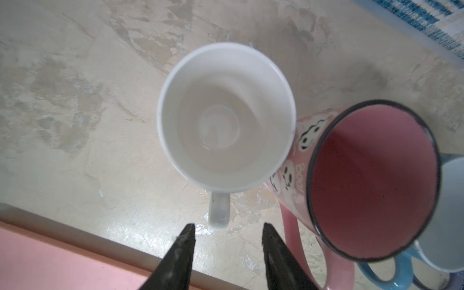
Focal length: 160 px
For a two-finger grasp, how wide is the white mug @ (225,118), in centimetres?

About 8.2 centimetres.

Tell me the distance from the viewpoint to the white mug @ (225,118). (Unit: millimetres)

It's about 191 millimetres away.

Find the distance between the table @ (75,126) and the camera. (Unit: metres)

The camera is 0.176 metres from the table @ (75,126).

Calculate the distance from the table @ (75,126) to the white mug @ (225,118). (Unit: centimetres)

I get 16.3 centimetres.

